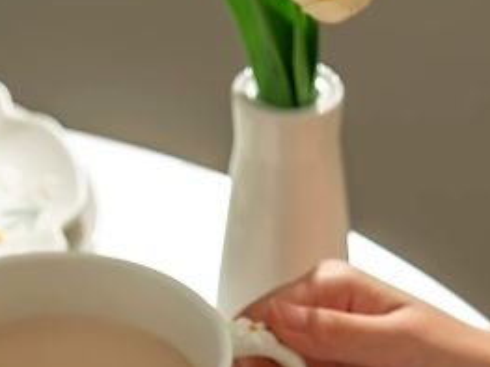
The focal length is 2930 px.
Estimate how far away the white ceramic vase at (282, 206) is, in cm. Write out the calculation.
Opposite edges: (248, 69), (230, 317)
Physical size ≈ 9.7 cm
Apparent size = sqrt((248 - 230)^2 + (317 - 69)^2) = 249 px
Distance from the camera = focal length * physical size / apparent size = 2930 * 9.7 / 249 = 114.1 cm
